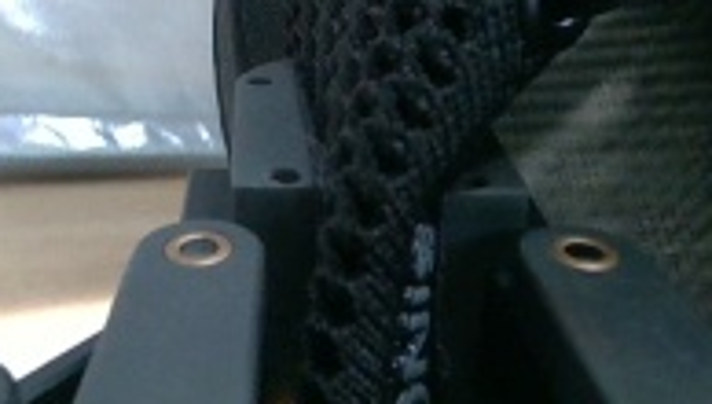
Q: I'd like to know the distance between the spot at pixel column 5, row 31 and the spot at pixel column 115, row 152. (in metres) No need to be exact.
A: Roughly 0.07 m
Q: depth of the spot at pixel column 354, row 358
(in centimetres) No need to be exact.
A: Roughly 8 cm
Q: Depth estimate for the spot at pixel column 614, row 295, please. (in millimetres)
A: Roughly 72 mm
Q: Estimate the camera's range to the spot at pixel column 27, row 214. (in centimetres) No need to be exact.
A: Roughly 28 cm
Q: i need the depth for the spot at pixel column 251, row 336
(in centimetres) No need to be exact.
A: Roughly 7 cm
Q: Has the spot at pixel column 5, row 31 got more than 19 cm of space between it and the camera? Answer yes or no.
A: Yes
